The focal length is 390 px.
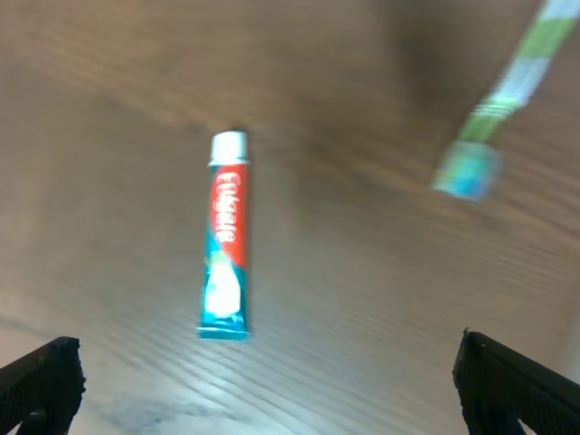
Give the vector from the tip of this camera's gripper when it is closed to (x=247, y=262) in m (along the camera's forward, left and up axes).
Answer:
(0.187, 0.023, 0.001)

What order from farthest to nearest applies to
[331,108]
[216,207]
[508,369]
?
[331,108] → [216,207] → [508,369]

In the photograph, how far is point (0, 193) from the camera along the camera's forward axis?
29.3 centimetres

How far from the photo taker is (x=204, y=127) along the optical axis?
0.292 metres

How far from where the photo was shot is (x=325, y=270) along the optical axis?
28.0cm

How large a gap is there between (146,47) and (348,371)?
28.6 cm

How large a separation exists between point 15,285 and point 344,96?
0.949 ft

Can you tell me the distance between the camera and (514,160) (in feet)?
0.926

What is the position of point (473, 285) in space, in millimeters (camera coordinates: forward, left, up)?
(276, -124, -47)

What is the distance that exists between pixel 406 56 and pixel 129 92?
8.28 inches

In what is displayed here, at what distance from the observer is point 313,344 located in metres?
0.276

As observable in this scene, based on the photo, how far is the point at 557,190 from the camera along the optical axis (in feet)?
0.918

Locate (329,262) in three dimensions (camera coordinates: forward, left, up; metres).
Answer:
(0.281, -0.027, -0.032)

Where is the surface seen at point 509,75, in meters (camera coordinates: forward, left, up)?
(0.287, -0.154, 0.100)

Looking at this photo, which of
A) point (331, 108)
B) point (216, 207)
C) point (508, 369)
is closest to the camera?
point (508, 369)

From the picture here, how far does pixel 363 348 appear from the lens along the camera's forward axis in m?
0.275

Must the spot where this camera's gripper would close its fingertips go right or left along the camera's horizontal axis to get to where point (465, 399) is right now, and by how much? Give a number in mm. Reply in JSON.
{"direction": "right", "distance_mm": 49}

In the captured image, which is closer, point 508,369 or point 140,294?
point 508,369

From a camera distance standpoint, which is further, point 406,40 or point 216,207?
point 406,40

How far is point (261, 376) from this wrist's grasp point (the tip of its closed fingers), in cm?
19.7

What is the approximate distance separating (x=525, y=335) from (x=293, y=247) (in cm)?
16.5

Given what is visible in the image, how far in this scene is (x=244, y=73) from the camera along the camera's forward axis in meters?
0.295

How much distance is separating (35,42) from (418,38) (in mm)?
301

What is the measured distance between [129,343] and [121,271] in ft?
0.176

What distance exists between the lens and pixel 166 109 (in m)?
0.295

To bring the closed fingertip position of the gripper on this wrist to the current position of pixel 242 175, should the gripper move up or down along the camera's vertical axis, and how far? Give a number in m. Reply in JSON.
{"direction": "up", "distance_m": 0.063}
